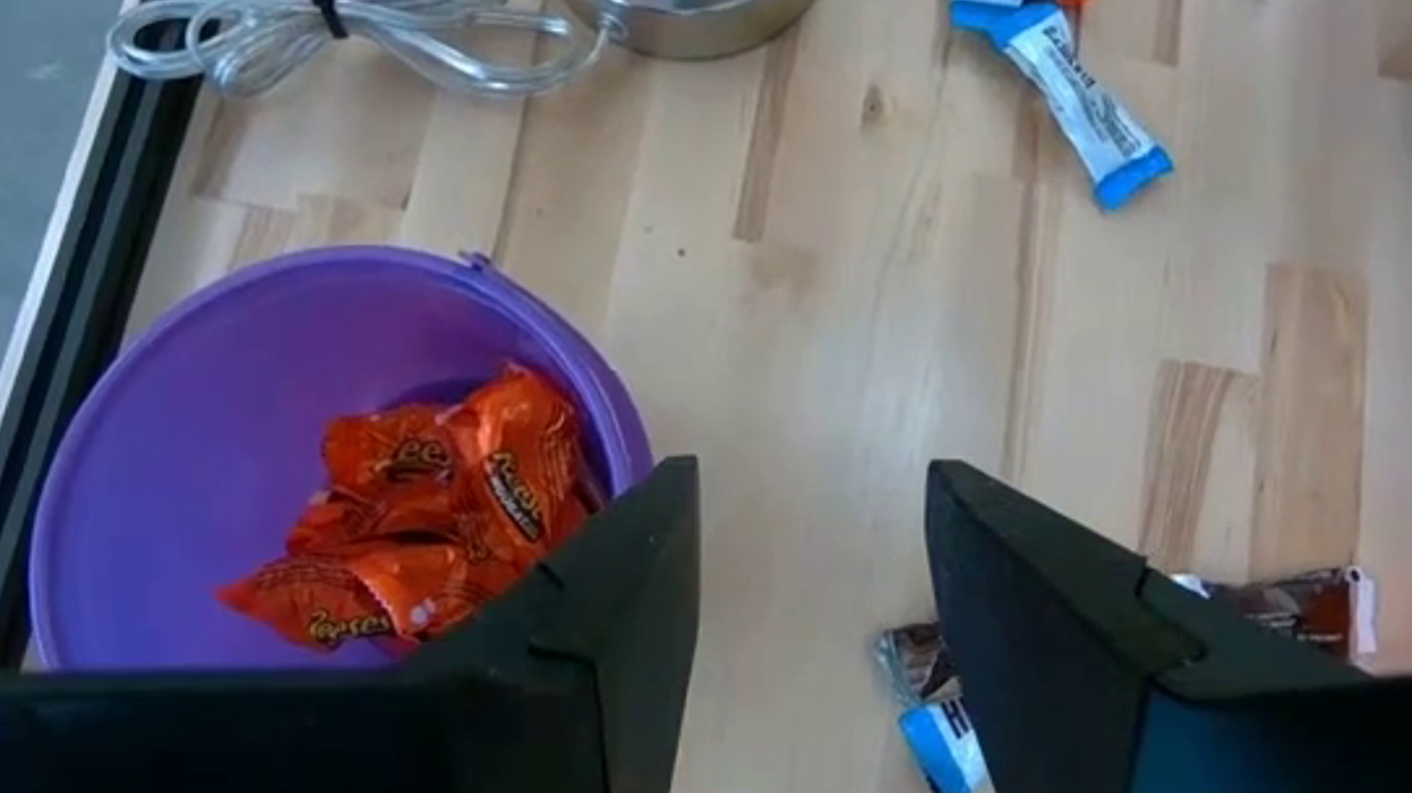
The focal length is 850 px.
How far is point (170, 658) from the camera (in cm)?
23.1
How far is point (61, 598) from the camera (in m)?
0.204
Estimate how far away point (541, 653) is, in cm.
6.0
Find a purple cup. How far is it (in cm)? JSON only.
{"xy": [147, 429], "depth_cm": 22.4}
